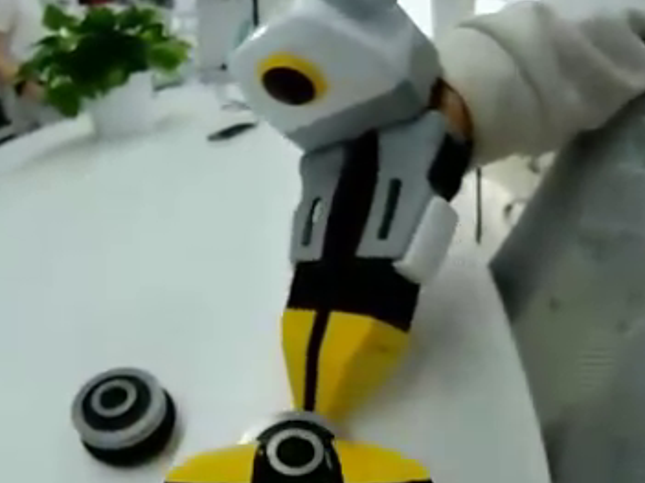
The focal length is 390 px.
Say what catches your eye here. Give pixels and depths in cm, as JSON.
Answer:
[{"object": "wheel", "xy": [296, 456], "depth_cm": 12.0}]

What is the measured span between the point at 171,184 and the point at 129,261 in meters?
0.171

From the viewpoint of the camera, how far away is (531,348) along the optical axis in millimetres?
229

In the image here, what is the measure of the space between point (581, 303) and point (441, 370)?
0.355 feet

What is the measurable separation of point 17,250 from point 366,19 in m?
0.345

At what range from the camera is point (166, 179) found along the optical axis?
43.5 centimetres

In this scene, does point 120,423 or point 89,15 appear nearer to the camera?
point 120,423

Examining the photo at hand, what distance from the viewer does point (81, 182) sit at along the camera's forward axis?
0.449 m

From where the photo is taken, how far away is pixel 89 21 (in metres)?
0.564

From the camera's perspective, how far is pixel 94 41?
55.7 cm

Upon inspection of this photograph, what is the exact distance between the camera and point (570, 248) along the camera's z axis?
0.725 ft

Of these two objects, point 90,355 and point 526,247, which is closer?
point 90,355

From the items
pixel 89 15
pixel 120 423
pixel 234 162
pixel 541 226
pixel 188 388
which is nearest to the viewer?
pixel 120 423

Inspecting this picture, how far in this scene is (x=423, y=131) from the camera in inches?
5.89

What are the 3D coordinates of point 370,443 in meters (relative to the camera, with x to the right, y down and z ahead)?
(0.021, 0.081, 0.142)

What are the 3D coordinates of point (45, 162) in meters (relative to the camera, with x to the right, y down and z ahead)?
(-0.505, -0.155, 0.578)

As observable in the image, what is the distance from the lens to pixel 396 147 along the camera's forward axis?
6.17 inches

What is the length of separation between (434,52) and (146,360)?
20.3 cm
